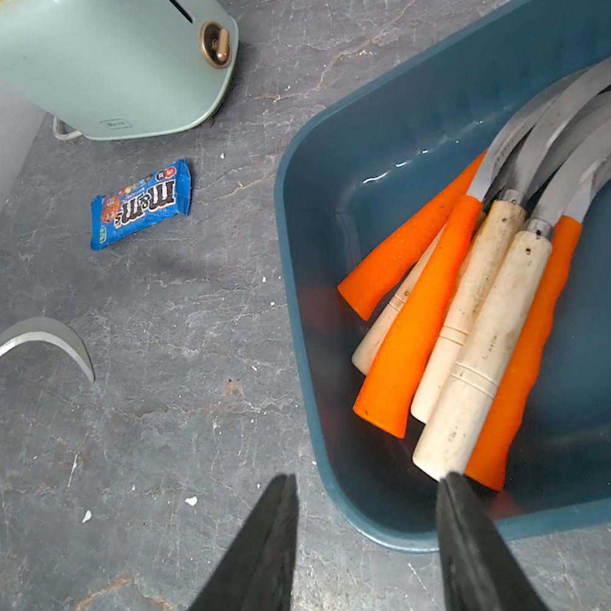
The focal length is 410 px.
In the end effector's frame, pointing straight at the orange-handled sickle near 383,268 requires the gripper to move down.
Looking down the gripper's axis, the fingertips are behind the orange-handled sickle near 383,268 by 19 cm.
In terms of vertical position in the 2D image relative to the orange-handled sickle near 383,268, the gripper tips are further down.
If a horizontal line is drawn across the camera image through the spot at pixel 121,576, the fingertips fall above it.
